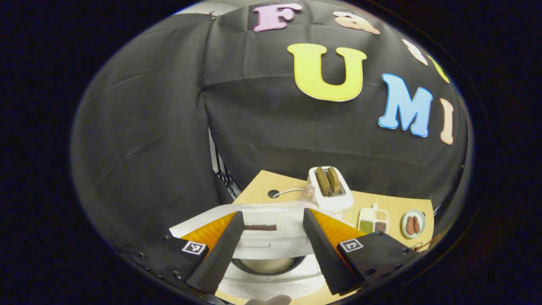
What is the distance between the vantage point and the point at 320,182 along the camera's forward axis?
1.524 feet

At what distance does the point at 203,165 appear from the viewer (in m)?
0.805

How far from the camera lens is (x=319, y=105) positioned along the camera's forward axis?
0.548m

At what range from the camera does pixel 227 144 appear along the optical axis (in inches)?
33.48

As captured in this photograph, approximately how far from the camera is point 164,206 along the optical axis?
1.833ft

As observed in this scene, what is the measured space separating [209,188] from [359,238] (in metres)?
0.979

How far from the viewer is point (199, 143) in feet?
2.452

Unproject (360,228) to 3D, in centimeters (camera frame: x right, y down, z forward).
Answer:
(37.3, 34.8, 38.9)

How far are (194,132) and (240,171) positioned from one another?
0.450 meters

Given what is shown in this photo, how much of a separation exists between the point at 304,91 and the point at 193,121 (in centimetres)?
62.6

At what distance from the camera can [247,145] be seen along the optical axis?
2.645ft

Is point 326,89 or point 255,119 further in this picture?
point 255,119

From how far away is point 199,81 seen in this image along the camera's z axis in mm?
615

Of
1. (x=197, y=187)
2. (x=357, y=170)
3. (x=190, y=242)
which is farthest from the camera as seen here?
(x=197, y=187)

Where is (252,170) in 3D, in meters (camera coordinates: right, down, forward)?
(-0.129, 0.128, 0.913)

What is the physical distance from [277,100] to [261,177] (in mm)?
483

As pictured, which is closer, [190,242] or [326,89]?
[190,242]

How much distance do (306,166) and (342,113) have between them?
38.5cm

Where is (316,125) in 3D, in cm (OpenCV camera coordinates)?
(22.0, -15.7, 60.7)

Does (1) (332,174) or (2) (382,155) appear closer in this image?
(1) (332,174)

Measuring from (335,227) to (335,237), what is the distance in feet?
0.058

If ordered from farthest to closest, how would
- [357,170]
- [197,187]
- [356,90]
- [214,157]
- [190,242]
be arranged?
1. [214,157]
2. [197,187]
3. [357,170]
4. [356,90]
5. [190,242]

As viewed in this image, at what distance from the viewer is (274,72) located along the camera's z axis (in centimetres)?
52.3
